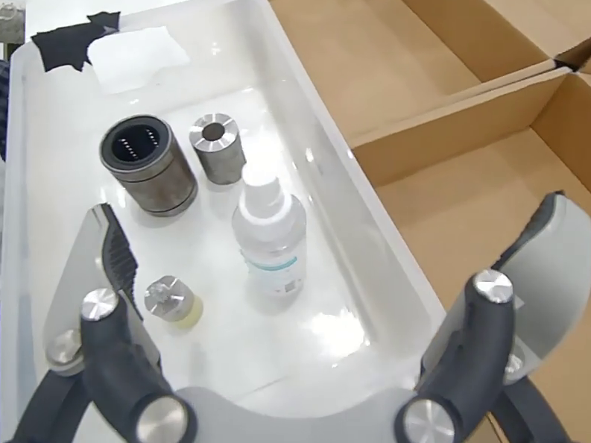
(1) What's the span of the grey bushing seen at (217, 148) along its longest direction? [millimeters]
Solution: 60 millimeters
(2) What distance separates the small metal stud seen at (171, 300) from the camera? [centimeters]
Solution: 22 centimeters
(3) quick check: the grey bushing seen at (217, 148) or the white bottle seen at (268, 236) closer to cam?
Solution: The white bottle
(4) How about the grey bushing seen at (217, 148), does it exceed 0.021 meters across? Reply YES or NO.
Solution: YES
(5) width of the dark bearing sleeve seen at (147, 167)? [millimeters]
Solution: 48 millimeters
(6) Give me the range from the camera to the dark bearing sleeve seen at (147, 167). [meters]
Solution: 0.24 meters
